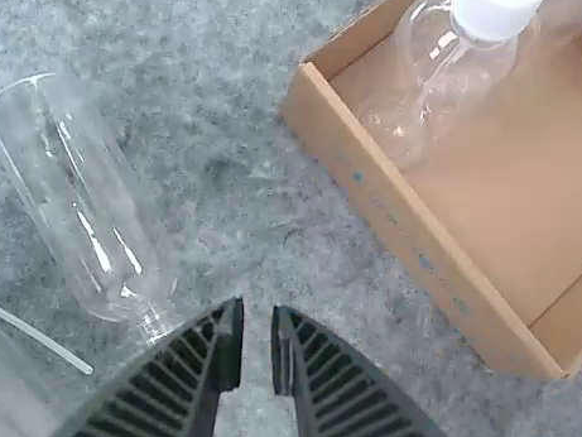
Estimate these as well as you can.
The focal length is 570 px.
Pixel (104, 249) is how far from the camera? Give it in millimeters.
248
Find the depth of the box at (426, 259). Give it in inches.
9.3
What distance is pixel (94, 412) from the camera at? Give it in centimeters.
9.4
